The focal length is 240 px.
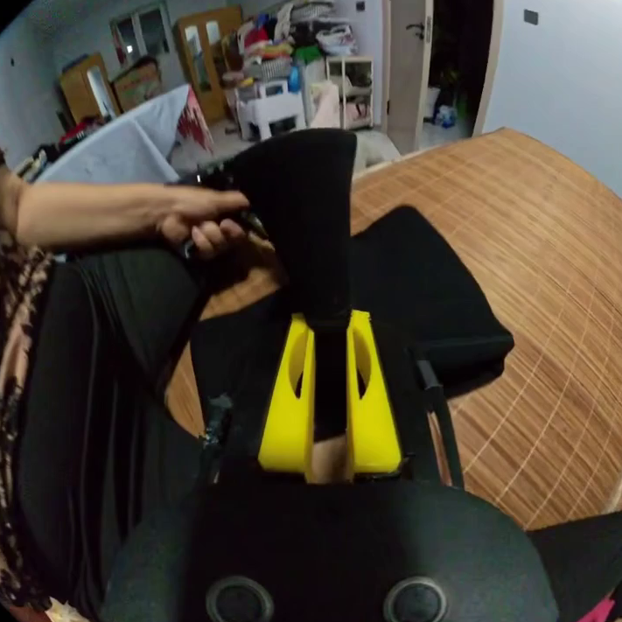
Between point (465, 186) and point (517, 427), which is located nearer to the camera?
point (517, 427)

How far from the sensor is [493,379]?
22.7 cm

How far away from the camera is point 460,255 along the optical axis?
0.33 m

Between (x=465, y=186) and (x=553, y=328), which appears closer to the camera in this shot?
(x=553, y=328)

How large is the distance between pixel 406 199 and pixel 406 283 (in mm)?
253

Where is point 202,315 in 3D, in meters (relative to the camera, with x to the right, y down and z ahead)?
(-0.157, 0.005, 0.335)

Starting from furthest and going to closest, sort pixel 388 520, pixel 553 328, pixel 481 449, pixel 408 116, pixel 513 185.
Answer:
pixel 408 116 → pixel 513 185 → pixel 553 328 → pixel 481 449 → pixel 388 520

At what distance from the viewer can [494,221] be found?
0.37 m

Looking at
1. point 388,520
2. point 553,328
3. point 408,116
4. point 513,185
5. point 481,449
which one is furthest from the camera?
point 408,116

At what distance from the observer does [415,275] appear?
0.849 ft

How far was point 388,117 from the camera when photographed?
5.739 ft

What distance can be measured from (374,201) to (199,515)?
1.549 ft

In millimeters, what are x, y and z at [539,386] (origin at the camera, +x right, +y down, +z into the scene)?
(280, 90, 207)

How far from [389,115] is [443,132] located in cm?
74.3

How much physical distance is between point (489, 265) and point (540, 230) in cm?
21.5

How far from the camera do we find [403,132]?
1475 mm

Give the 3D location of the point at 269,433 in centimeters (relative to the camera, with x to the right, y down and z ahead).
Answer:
(-1.3, 3.6, 6.6)

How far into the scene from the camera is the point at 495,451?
18.4 cm

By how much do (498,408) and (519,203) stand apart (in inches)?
18.87

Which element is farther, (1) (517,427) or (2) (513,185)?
(2) (513,185)

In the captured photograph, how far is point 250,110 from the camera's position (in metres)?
1.72

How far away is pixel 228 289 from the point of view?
0.35 m

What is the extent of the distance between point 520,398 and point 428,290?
0.577 ft
